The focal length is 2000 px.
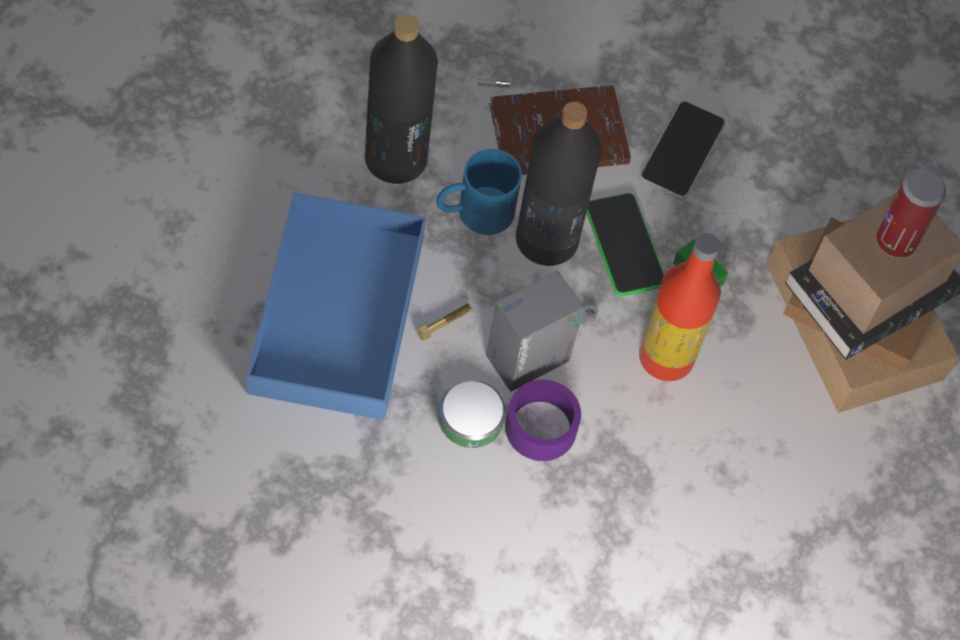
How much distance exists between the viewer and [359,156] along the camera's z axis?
278.3 centimetres

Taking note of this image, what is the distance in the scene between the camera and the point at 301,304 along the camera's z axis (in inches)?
104.87

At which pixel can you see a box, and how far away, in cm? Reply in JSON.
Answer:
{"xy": [534, 330], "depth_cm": 250.4}

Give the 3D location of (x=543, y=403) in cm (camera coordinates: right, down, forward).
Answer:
(8.4, 11.0, 262.7)

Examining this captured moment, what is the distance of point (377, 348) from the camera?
2.642 m

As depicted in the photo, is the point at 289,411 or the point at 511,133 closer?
the point at 289,411

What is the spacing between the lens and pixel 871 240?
99.41 inches

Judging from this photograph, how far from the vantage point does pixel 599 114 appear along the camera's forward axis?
282.8 cm

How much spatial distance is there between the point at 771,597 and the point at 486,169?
694 millimetres

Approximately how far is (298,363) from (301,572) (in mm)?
290

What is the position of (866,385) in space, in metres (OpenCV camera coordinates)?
(0.503, 0.085, 2.599)

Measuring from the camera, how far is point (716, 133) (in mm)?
2840

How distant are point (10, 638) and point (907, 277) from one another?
1.192 m

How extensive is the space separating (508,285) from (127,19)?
2.239 feet

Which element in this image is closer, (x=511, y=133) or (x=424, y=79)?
(x=424, y=79)

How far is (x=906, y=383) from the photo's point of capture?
2.648 m

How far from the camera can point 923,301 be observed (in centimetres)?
259.4
